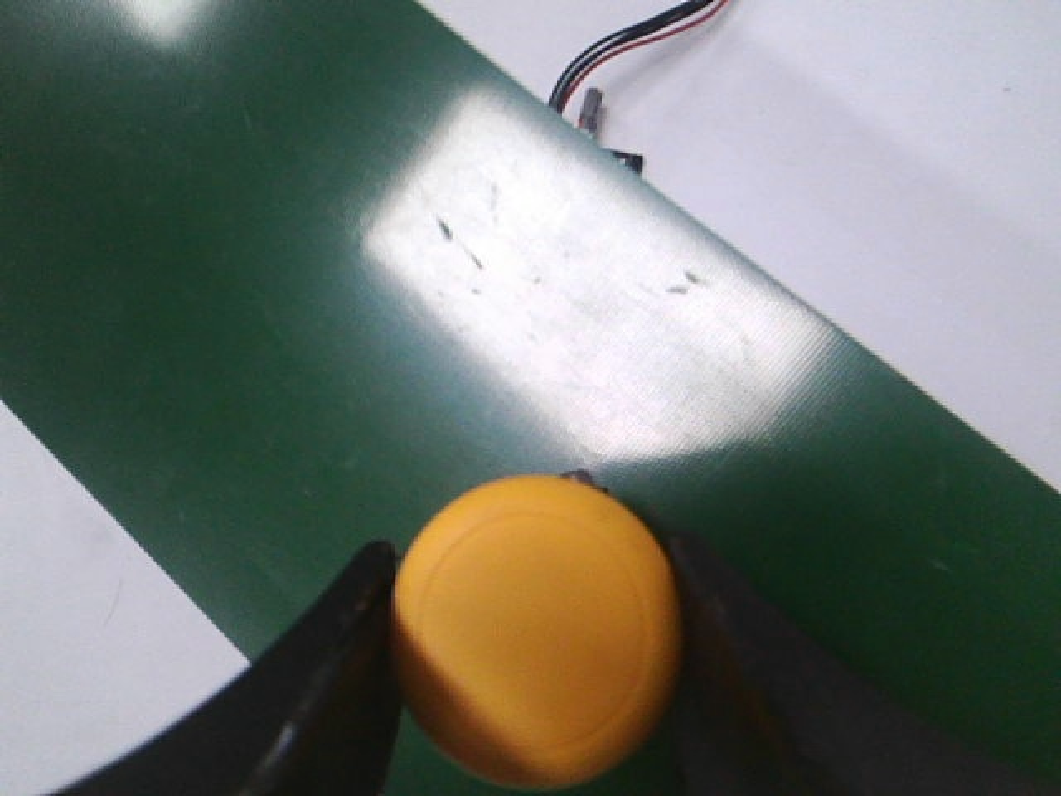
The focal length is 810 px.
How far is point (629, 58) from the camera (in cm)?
26.9
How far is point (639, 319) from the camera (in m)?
0.189
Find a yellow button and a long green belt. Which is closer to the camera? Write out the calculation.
Yellow button: at (539, 622), depth ≈ 9.7 cm
Long green belt: at (325, 286), depth ≈ 20.4 cm
Compare the depths: 9.7 < 20.4
Answer: yellow button
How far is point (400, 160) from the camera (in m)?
0.204
